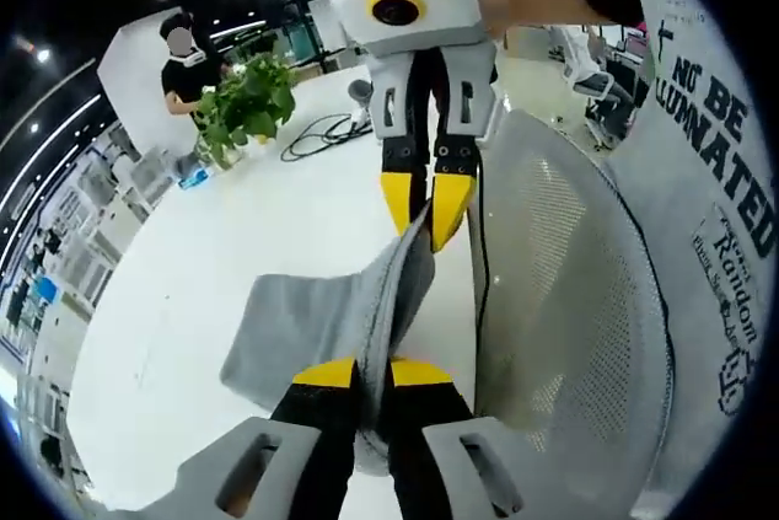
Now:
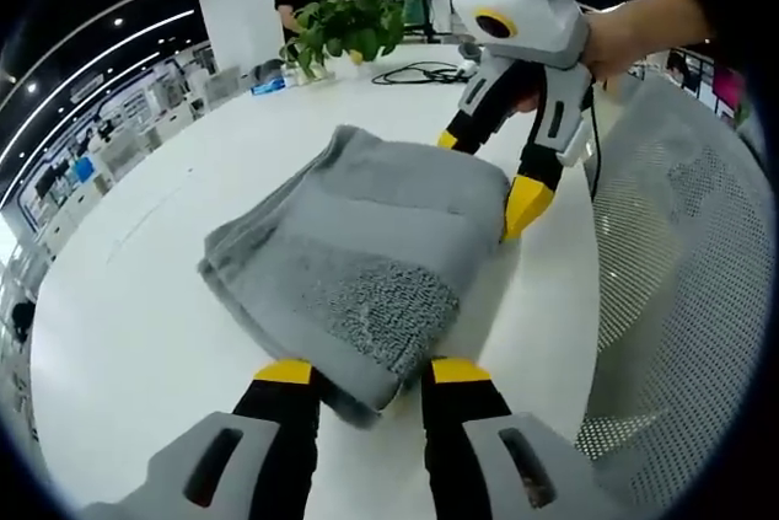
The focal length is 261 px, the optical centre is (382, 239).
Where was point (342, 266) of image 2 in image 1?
hidden
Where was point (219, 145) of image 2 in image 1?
[178, 264]
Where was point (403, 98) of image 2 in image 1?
[310, 179]
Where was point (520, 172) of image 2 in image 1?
moved
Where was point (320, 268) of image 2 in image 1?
hidden
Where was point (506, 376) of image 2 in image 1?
hidden
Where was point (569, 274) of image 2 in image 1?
[449, 320]
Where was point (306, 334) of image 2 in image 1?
hidden
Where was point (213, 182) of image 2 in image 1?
[193, 308]
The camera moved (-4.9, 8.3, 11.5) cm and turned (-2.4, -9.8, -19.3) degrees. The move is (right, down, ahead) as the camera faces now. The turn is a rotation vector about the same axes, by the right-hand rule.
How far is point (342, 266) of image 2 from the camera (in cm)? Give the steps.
Match in image 1: hidden, so can't triangulate
Depth by eye ~ 12.7 cm
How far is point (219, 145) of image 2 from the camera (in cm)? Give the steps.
Match in image 1: (178, 264)
Lens distortion: too large to triangulate
Depth by eye ~ 43.7 cm
